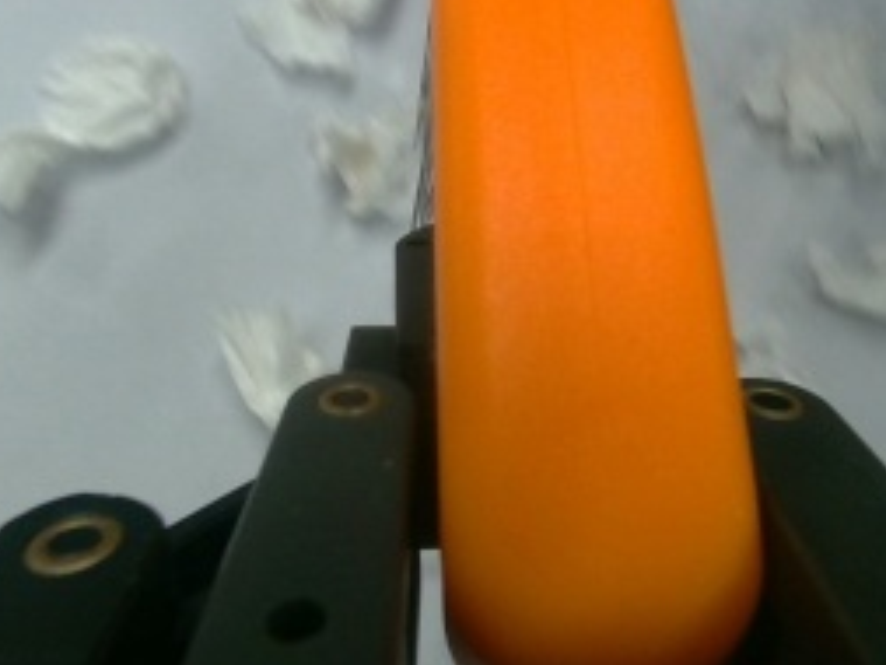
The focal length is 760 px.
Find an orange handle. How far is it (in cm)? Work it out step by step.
Position in the image: (597, 484)
Edges: (440, 334), (727, 326)
Size in the image = √((727 − 440)² + (334 − 326)²) = 287 px
Actual size ≈ 2.7 cm
Distance = focal length × actual size ÷ size in the image = 760 × 2.7 ÷ 287 = 7.1 cm
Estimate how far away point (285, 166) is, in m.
0.223
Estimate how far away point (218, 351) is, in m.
0.199
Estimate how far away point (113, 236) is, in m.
0.208
